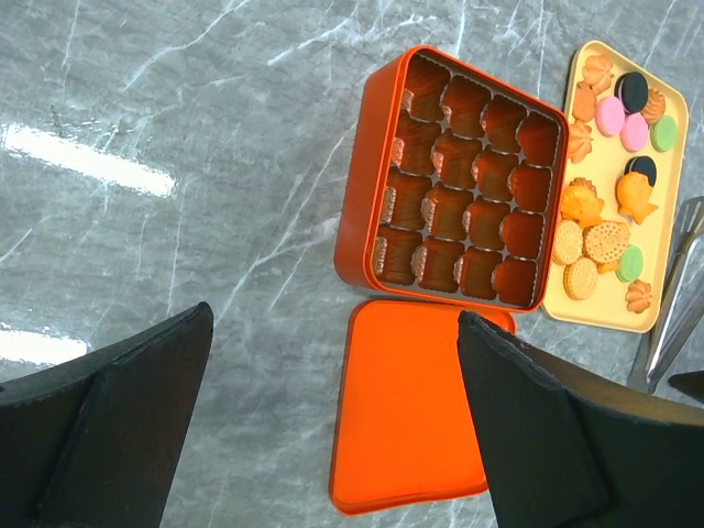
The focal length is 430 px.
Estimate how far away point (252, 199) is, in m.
0.322
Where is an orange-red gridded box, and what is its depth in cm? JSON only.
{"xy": [369, 176], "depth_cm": 32.3}
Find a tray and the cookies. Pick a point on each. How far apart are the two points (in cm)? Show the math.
Tray: pixel (594, 320), depth: about 50.3 cm
Cookies: pixel (606, 243), depth: about 47.9 cm
Offset in the image plane: about 8.9 cm
Depth offset = 50.3 - 47.9 = 2.4 cm
Total distance = sqrt(offset in the image plane^2 + depth offset^2) = sqrt(8.9^2 + 2.4^2) = 9.2 cm
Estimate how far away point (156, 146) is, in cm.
29.1
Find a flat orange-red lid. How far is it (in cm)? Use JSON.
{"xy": [408, 418], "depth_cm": 39.4}
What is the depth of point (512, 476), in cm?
10.0
